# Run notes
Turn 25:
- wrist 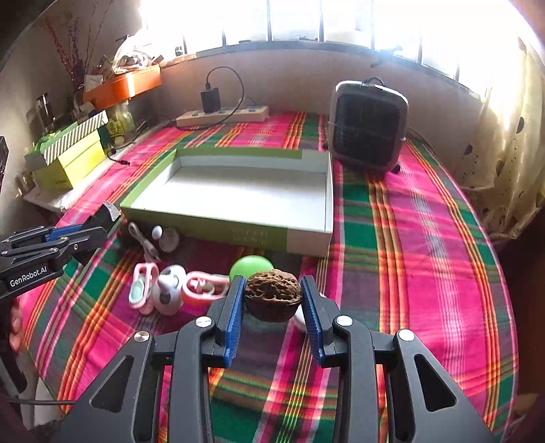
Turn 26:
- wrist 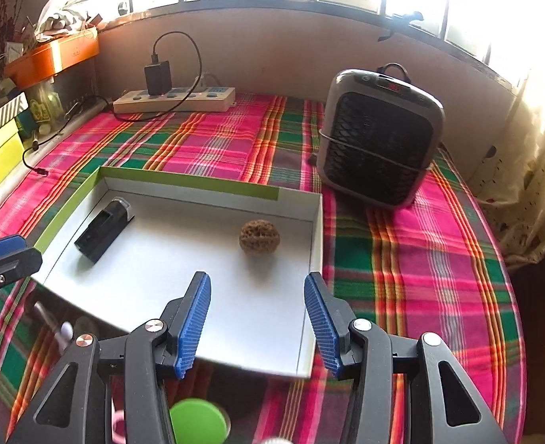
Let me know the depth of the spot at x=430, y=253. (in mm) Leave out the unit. 219
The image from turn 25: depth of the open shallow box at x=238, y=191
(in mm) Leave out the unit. 264
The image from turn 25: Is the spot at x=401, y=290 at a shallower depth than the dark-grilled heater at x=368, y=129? yes
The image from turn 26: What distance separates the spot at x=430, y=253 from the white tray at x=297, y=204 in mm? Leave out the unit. 153
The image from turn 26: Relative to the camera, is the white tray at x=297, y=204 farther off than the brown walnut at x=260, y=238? yes
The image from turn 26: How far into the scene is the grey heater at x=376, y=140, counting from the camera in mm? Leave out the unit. 201
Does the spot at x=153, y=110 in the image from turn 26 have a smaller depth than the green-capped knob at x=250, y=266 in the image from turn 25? no
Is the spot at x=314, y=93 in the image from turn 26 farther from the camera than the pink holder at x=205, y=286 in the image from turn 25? yes
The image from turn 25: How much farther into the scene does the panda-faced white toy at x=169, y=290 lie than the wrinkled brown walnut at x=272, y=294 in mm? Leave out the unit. 49
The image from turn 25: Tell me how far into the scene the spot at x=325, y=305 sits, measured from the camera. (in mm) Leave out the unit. 87
